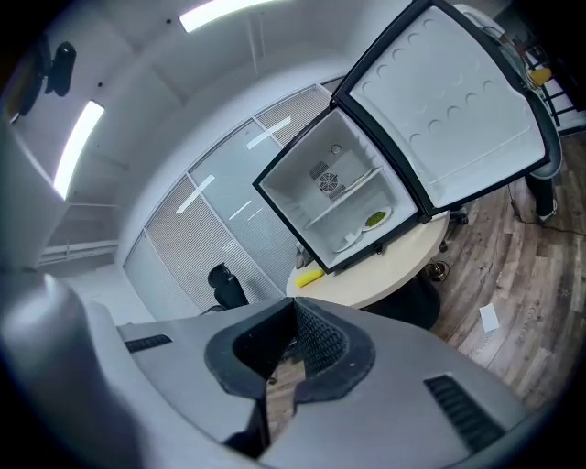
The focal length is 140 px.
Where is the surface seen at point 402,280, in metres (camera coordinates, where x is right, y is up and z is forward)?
(0.265, -0.122, 0.279)

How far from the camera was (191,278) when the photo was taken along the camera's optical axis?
1556mm

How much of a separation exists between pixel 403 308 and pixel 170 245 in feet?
8.62

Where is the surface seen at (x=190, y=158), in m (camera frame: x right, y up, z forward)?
(-1.393, 0.985, 1.486)

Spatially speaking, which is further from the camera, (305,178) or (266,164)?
(266,164)

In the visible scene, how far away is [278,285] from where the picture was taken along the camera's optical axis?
1.56 metres

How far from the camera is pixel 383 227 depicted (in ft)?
1.44

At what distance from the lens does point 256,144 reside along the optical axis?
1.51 metres

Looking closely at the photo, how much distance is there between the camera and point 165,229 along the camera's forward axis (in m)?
1.52

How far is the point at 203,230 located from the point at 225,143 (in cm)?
114.3

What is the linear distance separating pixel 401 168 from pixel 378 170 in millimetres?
104

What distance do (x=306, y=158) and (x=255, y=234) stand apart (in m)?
1.15

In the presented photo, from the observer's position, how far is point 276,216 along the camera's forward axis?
152.4 cm

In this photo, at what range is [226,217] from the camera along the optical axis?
1526mm

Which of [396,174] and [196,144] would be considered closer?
[396,174]

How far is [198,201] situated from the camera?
1.52 meters

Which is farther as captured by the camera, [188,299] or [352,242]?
[188,299]
